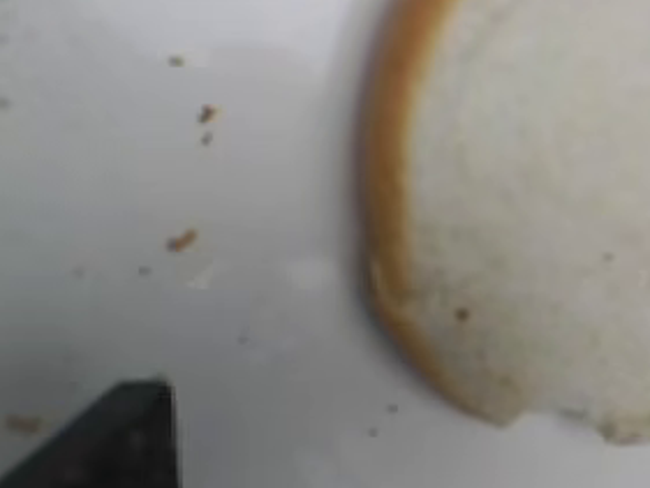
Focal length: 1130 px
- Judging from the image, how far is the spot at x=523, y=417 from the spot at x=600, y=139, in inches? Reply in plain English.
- The spot at x=600, y=139 lies at a distance from the spot at x=523, y=417 of about 1.7 in.
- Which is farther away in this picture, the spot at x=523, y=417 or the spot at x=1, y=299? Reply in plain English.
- Of the spot at x=523, y=417 and the spot at x=1, y=299, the camera is farther from the spot at x=523, y=417.
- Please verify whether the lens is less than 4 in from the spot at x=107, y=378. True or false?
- false
